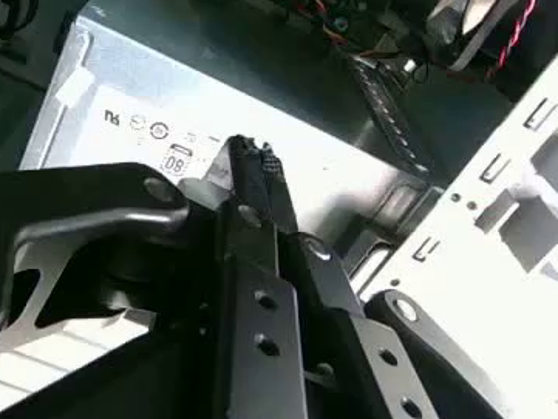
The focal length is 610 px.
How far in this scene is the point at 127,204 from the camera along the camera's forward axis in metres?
0.104

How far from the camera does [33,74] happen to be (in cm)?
35.2

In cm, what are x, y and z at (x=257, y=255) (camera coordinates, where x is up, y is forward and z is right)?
(-0.8, 11.0, -0.4)

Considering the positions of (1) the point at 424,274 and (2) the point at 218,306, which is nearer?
(2) the point at 218,306

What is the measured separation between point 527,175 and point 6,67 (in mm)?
334

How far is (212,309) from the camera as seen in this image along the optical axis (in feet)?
0.300

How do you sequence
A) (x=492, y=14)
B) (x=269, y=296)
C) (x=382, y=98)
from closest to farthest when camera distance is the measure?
(x=269, y=296) → (x=492, y=14) → (x=382, y=98)

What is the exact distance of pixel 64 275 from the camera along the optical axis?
0.343 ft

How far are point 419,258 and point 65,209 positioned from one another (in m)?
0.166

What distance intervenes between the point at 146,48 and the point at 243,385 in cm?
15.3

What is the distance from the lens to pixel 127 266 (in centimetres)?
10.9

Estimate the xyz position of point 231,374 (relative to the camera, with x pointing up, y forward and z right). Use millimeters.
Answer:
(-20, 74, -6)

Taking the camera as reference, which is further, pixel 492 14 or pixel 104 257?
pixel 492 14

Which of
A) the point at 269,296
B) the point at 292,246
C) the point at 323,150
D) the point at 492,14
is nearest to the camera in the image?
the point at 269,296

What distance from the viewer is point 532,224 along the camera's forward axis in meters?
0.421

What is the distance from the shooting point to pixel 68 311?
4.01 inches

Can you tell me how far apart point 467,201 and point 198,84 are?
4.02 inches

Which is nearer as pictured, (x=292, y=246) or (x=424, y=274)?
(x=292, y=246)

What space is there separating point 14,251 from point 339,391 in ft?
0.169

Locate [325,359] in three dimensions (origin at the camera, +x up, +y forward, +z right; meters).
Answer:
(-0.024, 0.100, 0.007)

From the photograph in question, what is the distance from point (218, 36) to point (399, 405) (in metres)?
0.203

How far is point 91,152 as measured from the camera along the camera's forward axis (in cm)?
21.8

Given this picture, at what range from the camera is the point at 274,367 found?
80mm
